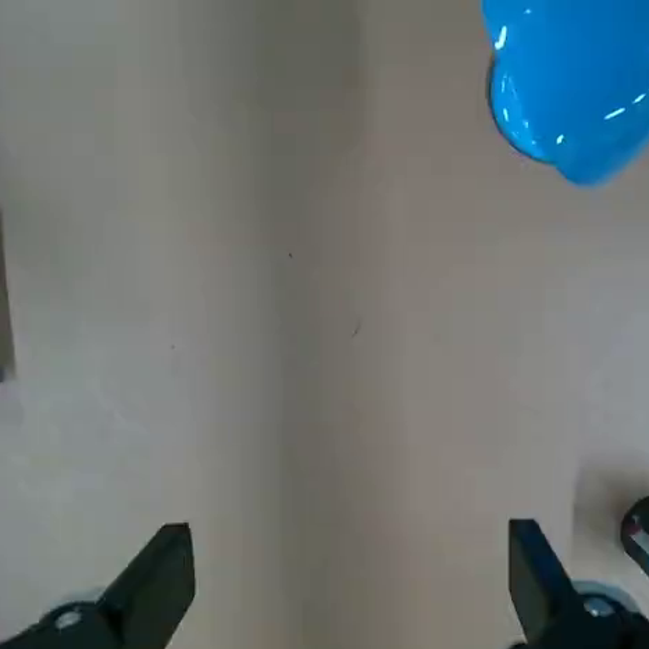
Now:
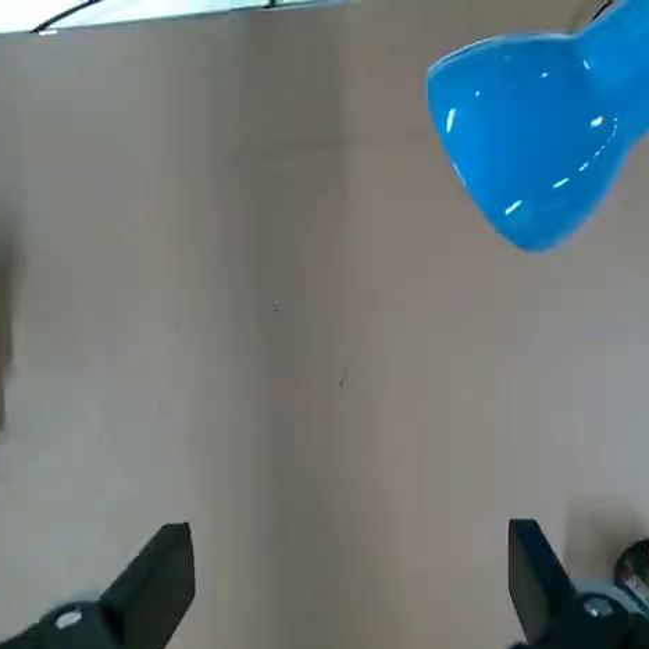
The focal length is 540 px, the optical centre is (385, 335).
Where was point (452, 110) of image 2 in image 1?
[505, 26]
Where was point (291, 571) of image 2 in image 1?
[300, 518]
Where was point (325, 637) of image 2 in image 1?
[333, 581]
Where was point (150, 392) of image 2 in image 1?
[160, 336]
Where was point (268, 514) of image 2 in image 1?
[279, 461]
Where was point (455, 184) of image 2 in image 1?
[479, 127]
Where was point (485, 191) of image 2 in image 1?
[538, 116]
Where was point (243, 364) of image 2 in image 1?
[256, 310]
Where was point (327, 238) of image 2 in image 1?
[344, 181]
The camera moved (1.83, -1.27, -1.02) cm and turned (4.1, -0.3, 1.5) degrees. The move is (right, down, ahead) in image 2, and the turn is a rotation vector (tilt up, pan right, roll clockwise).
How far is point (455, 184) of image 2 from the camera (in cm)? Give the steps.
Match in image 1: (479, 127)
Lens distortion: small
Corrected for the turn = (479, 127) rotated by (-4.1, 0.3, -1.5) degrees = (475, 168)
Disparity in x = 475 − 455 = 20 px
Pixels from centre = 475 − 385 = 90 px
Depth = (focal length × move right − pixels from centre × move ahead) / disparity = (540 × 1.83 − 90 × (-1.02)) / 20 = (988.2 − (-91.8)) / 20 = 1080 / 20 = 54.0 cm
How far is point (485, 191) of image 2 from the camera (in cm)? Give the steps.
Match in image 1: (538, 116)
Lens distortion: small
Corrected for the turn = (538, 116) rotated by (-4.1, 0.3, -1.5) degrees = (532, 156)
Disparity in x = 532 − 485 = 47 px
Pixels from centre = 532 − 385 = 147 px
Depth = (focal length × move right − pixels from centre × move ahead) / disparity = (540 × 1.83 − 147 × (-1.02)) / 47 = (988.2 − (-149.94)) / 47 = 1138.14 / 47 = 24.2 cm
